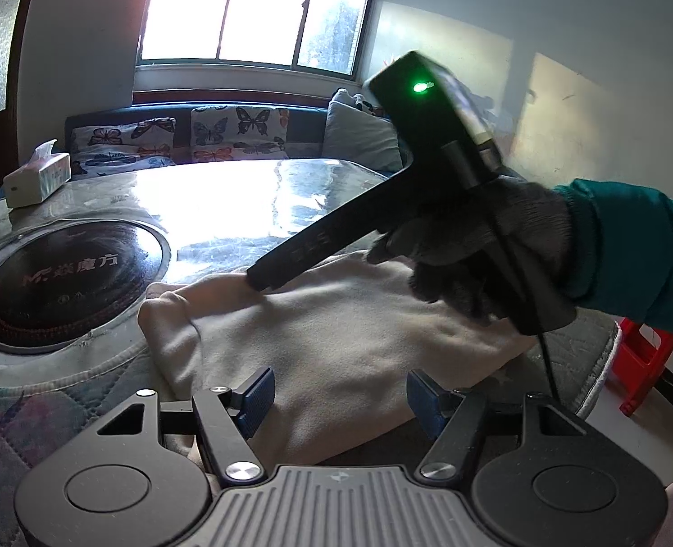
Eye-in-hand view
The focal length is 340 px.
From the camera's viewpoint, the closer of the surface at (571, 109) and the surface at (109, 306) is the surface at (109, 306).
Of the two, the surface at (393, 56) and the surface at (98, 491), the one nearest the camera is the surface at (98, 491).
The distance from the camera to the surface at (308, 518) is 0.043 m.
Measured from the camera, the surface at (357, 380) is 0.180 m away.
